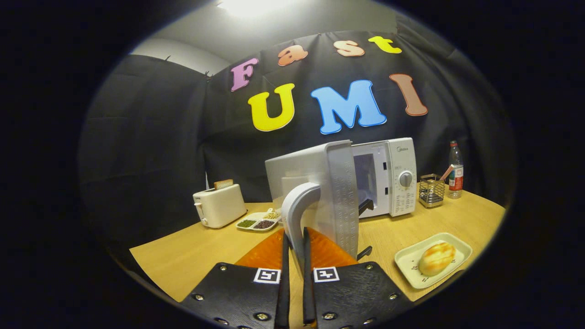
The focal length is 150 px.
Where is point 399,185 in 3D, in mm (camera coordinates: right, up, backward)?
(255, -43, -307)

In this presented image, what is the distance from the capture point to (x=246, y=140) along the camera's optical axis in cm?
84.3

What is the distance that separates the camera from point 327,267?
0.074 meters

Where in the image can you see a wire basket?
(432, 191)

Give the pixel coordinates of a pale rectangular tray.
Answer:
(406,260)

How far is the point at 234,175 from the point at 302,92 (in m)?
0.696

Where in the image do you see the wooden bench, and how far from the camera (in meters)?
[191, 256], 0.273 meters

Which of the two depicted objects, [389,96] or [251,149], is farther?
[251,149]

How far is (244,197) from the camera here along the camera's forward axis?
2.863 feet

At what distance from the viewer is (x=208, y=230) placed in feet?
1.544

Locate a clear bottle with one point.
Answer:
(455, 170)

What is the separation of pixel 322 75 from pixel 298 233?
34.86 inches

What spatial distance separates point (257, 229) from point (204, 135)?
92.0cm

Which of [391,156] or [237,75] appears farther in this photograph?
[237,75]

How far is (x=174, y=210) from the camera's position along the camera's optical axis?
64.5cm

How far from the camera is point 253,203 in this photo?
81.2 centimetres

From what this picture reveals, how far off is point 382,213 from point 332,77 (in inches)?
30.75

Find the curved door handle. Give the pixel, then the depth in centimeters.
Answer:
(299, 206), 11.8 centimeters

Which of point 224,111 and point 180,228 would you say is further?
point 224,111

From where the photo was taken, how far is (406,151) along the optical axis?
0.288 m

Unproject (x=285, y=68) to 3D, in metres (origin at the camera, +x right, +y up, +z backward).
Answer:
(-0.068, 0.753, -0.747)

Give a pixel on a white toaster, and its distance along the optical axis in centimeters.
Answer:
(219, 206), 50.3 centimeters

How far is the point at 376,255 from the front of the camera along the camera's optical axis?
21.4 centimetres
